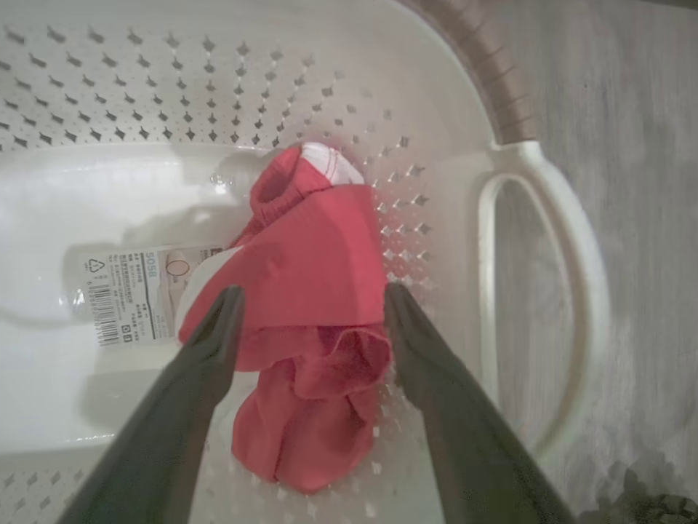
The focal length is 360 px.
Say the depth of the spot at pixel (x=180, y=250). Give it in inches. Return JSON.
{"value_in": 9.3}
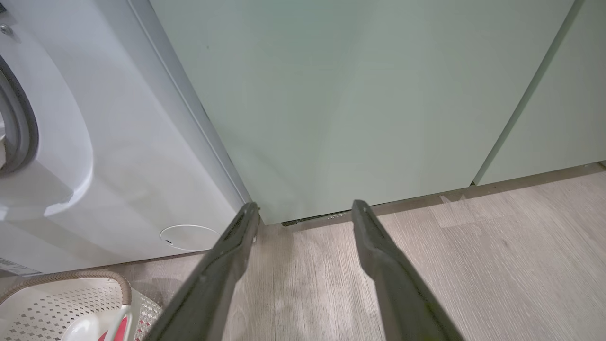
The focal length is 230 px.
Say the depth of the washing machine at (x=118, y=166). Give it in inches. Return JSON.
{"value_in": 11.5}
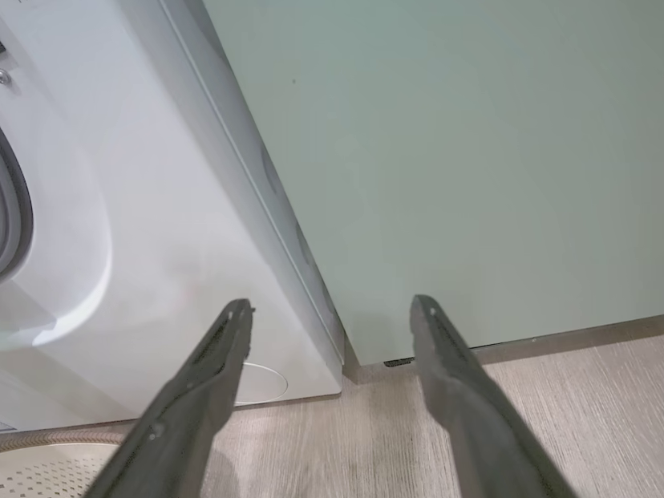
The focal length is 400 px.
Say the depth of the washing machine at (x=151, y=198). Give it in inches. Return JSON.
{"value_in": 10.8}
